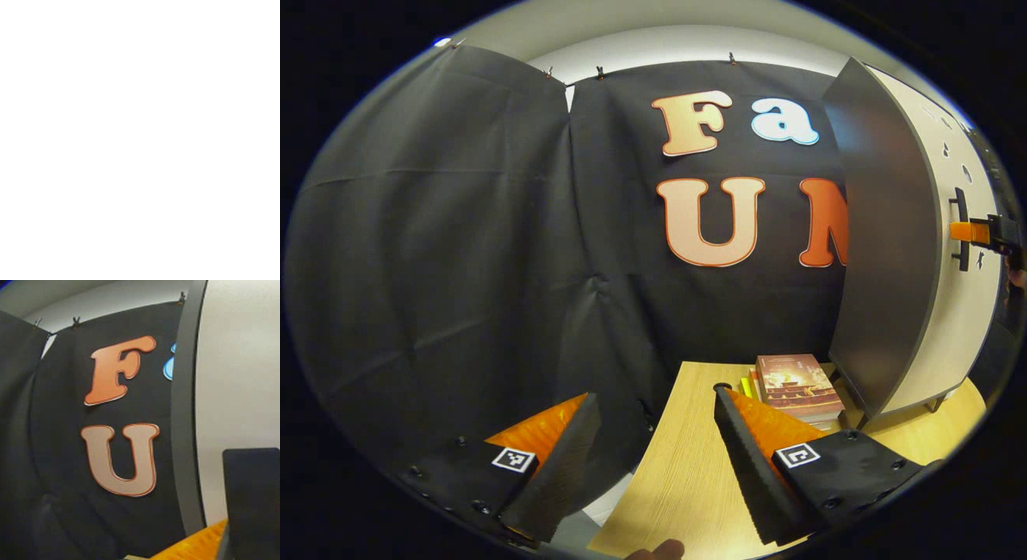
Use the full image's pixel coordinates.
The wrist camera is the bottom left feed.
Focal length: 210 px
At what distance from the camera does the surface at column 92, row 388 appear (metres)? Somewhere near 0.793 metres.
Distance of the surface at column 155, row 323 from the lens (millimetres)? That's 767 millimetres.
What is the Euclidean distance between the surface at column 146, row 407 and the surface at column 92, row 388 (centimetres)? Approximately 25.4 centimetres.
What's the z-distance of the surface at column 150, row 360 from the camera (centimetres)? Somewhere near 74.5 centimetres.
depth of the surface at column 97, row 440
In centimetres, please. 76.7 centimetres or so.
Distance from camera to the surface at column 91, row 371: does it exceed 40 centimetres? Yep
